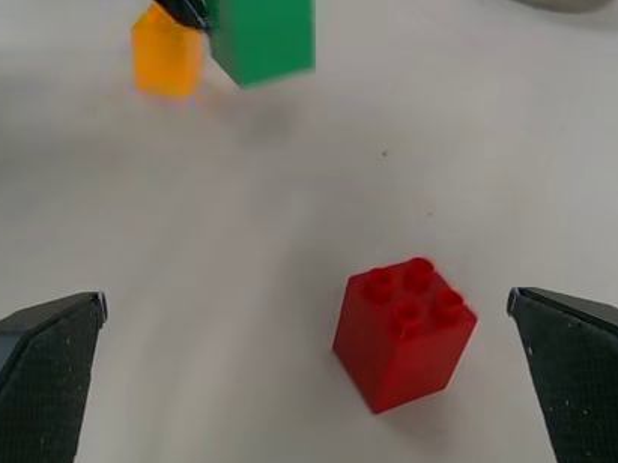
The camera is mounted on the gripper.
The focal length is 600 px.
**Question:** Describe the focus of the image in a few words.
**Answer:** Soft and slightly blurry

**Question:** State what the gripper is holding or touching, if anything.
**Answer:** Nothing

**Question:** Can you tell me whether the orange-yellow cube at column 167, row 50 or the surface at column 387, row 406 is closer to the camera?
**Answer:** The surface at column 387, row 406.

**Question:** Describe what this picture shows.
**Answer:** A red toy block with round studs sits on a pale surface between two dark gripper fingers, with green and orange-yellow blocks near the top edge.

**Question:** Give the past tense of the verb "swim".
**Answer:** The past tense of "swim" is "swam".

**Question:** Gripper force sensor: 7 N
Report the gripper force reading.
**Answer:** The gripper force reading is 7 N.

